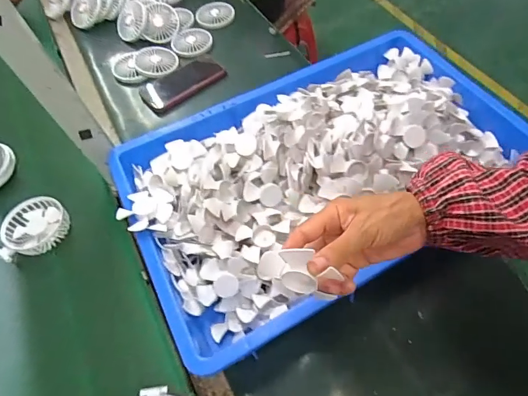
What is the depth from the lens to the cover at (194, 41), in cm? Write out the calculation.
Edges: (170, 42), (213, 42)
Physical size across the line of sight ~ 9.6 cm
Apparent size = 213 - 170 = 43 px
Focal length ~ 400 px
Depth = focal length * physical size / apparent size = 400 * 9.6 / 43 = 89.3 cm
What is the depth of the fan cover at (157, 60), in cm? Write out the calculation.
Edges: (134, 62), (179, 62)
Physical size across the line of sight ~ 9.5 cm
Apparent size = 179 - 134 = 45 px
Depth = focal length * physical size / apparent size = 400 * 9.5 / 45 = 84.4 cm
